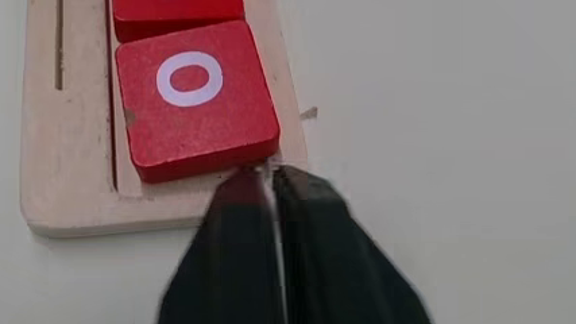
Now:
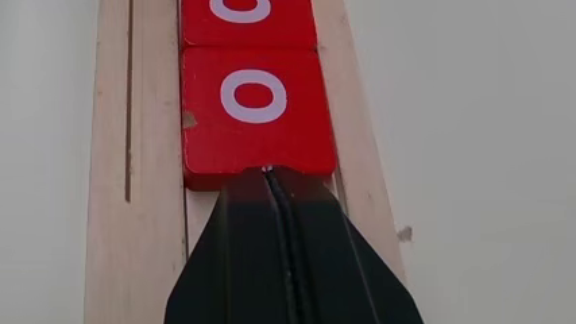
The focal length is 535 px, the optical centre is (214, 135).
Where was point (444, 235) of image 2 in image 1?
[342, 111]
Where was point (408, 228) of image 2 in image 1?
[314, 108]
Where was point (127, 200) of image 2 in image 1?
[58, 88]
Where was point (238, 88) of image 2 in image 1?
moved
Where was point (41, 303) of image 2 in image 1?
out of view
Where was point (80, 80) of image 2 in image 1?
out of view
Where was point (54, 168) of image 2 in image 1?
out of view
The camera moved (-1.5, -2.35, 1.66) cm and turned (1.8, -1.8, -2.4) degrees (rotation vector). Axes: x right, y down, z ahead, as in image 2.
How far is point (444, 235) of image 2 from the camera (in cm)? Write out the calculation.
Same point in image 1: (342, 111)
Lens distortion: small
Without the rotation = (342, 111) rotated by (-1.8, 1.8, 2.4) degrees = (360, 133)
Disparity in y = 133 - 235 = -102 px
Pixels from centre = 133 - 135 = -2 px
Depth = (focal length * move down - pixels from centre * move ahead) / disparity = (535 * (-2.35) - (-2) * 1.66) / (-102) = (-1257.25 - (-3.32)) / (-102) = -1253.93 / (-102) = 12.3 cm
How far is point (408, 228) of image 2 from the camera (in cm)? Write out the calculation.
Same point in image 1: (314, 108)
Lens distortion: small
Without the rotation = (314, 108) rotated by (-1.8, 1.8, 2.4) degrees = (332, 129)
Disparity in y = 129 - 228 = -99 px
Pixels from centre = 129 - 135 = -6 px
Depth = (focal length * move down - pixels from centre * move ahead) / disparity = (535 * (-2.35) - (-6) * 1.66) / (-99) = (-1257.25 - (-9.96)) / (-99) = -1247.29 / (-99) = 12.6 cm
